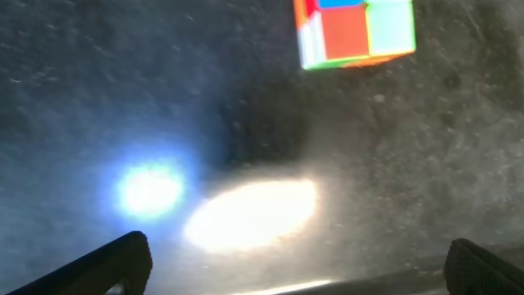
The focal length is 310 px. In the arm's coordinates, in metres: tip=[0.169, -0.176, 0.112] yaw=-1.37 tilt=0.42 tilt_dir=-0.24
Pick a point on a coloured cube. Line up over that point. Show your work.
Coloured cube: pixel (356, 19)
Where the gripper would land: (270, 172)
Error right in the image ≈ 0.037 m
Error up in the image ≈ 0.086 m
Image right, in the arm's axes = (cos(yaw), sin(yaw)) = (cos(-1.37), sin(-1.37)) = (0.199, -0.980)
Image up, in the arm's axes = (-sin(yaw), cos(yaw)) = (0.980, 0.199)
Move = error right × image right + error up × image up = 0.037 × (0.199, -0.980) + 0.086 × (0.980, 0.199) = (0.092, -0.019) m
New position = tip + move = (0.169, -0.176) + (0.092, -0.019) = (0.261, -0.195) m
Length of the move = √(0.092² + (-0.019)²) = 0.094 m
Already lined up (within 0.02 m)? 0.094 ≥ 0.02, so no
